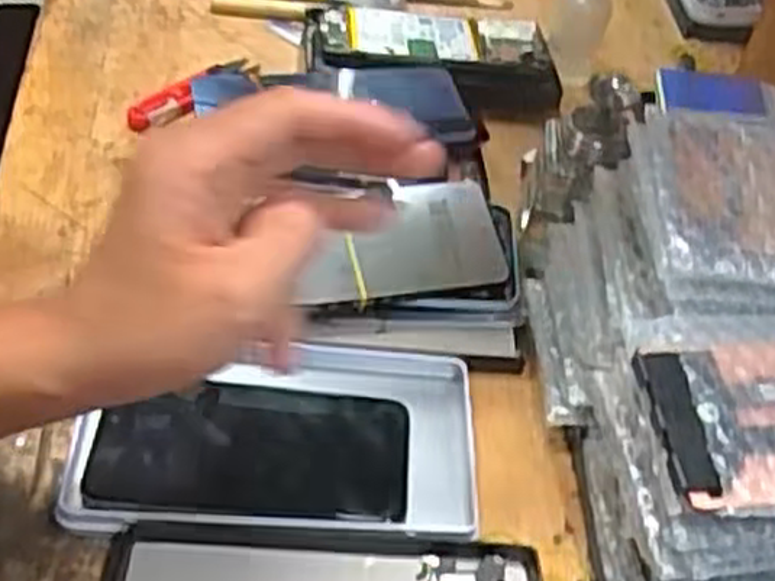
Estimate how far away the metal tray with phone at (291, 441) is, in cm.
48.2
